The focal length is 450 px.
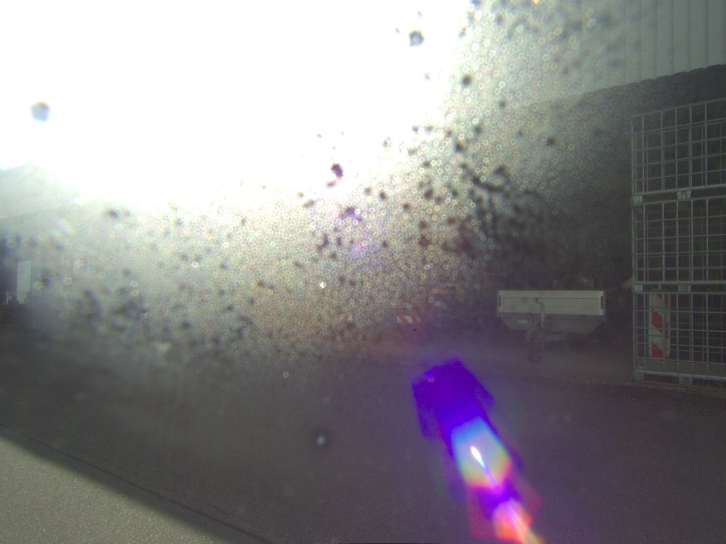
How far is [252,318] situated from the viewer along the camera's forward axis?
1171 centimetres

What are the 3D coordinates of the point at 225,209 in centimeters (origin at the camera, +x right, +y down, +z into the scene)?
(-680, -298, 2262)

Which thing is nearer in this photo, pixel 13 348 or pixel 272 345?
pixel 272 345

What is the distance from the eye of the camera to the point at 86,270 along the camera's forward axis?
18906 millimetres

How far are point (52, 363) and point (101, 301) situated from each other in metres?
8.43

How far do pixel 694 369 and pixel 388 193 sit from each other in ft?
43.6

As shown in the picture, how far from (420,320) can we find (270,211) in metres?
14.9

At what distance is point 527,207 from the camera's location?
18.7 m

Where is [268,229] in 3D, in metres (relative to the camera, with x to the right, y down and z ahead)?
(-5.51, -2.40, 26.54)

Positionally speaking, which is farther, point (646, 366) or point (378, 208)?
point (378, 208)

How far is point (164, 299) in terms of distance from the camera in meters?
15.0

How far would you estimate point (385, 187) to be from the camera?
17193 mm

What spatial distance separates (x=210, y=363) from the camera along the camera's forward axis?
8.15 metres

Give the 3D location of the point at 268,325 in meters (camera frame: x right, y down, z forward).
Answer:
(-2.36, 1.30, 11.38)

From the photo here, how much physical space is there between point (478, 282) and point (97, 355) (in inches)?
340

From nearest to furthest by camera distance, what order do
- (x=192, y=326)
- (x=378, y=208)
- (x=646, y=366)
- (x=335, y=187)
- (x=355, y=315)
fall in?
(x=646, y=366) < (x=355, y=315) < (x=192, y=326) < (x=335, y=187) < (x=378, y=208)

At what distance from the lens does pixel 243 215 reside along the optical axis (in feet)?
76.6

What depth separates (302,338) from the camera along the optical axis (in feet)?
35.3

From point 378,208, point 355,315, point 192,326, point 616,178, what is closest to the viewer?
point 355,315

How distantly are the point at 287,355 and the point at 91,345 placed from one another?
204 inches

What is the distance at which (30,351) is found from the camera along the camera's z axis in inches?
387

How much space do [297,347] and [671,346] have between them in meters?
6.68

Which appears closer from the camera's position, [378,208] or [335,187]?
[335,187]
